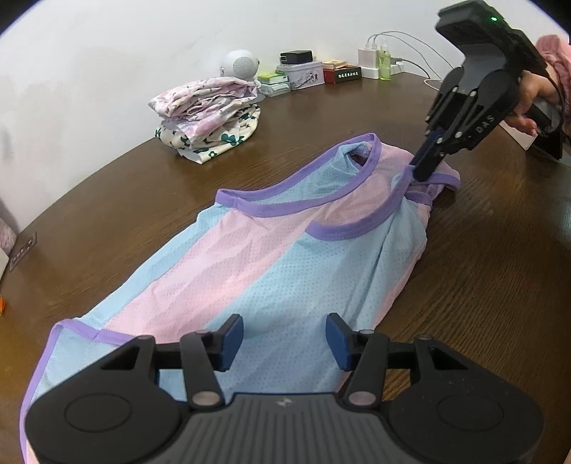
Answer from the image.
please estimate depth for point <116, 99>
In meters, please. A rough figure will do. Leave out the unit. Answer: 0.40
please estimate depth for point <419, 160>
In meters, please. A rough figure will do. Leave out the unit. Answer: 0.23
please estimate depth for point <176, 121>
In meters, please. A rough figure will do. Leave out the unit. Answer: 0.32
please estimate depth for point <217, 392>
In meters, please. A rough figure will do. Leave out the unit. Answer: 0.06
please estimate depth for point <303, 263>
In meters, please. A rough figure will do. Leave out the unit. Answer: 0.20
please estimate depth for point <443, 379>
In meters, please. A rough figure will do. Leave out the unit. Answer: 0.06
